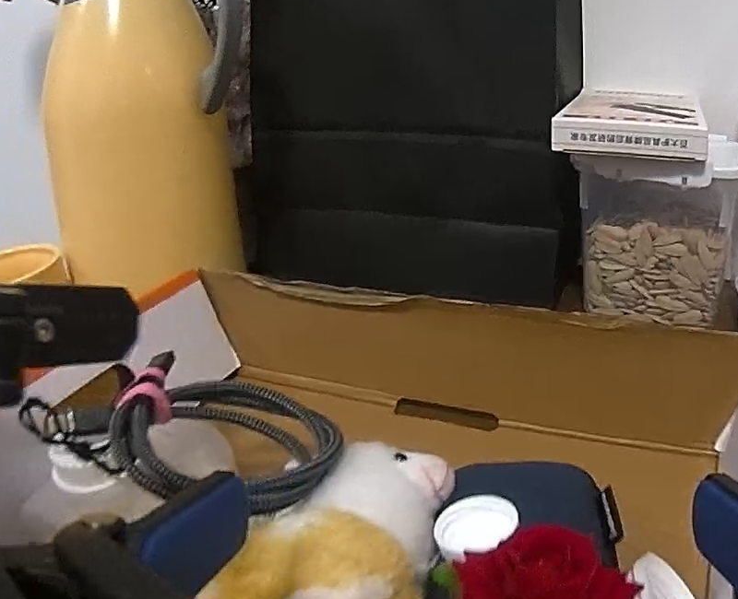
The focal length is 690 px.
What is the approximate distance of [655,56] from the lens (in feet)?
1.629

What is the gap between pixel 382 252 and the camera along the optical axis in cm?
53.5

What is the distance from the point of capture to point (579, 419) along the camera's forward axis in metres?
0.336

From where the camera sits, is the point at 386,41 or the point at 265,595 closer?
the point at 265,595

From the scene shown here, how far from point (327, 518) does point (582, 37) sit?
0.457 meters

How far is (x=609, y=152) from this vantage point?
392mm

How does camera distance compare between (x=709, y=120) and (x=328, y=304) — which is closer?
(x=328, y=304)

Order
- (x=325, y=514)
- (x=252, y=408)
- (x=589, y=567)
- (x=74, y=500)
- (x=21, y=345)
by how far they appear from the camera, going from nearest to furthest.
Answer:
(x=21, y=345)
(x=589, y=567)
(x=325, y=514)
(x=74, y=500)
(x=252, y=408)

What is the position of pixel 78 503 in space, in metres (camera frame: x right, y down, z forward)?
(-0.120, 0.080, 0.252)

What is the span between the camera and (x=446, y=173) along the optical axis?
49.0 centimetres

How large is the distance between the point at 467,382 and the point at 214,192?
0.237 m

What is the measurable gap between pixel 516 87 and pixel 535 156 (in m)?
0.050

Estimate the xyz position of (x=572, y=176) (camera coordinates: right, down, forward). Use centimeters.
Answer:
(14.2, -8.8, 46.4)

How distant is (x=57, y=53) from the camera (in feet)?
1.405

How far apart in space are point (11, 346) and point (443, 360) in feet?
0.901

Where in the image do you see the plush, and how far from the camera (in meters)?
(334, 565), 0.192 meters

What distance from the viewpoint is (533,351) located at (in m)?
0.334

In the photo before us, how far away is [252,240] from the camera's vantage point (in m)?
0.601
